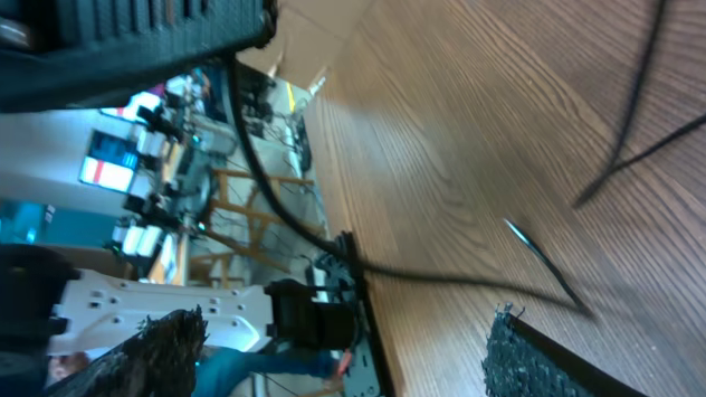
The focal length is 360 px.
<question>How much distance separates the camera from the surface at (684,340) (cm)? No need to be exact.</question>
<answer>It's roughly 26 cm from the lens.</answer>
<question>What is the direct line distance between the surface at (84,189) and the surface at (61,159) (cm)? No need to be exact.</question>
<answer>33 cm or so.</answer>
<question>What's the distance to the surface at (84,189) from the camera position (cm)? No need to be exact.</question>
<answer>331 cm or so.</answer>
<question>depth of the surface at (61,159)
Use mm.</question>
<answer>The camera is 3120 mm from the surface at (61,159).</answer>
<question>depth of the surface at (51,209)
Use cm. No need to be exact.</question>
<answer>328 cm or so.</answer>
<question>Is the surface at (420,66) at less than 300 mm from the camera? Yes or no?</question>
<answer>no</answer>
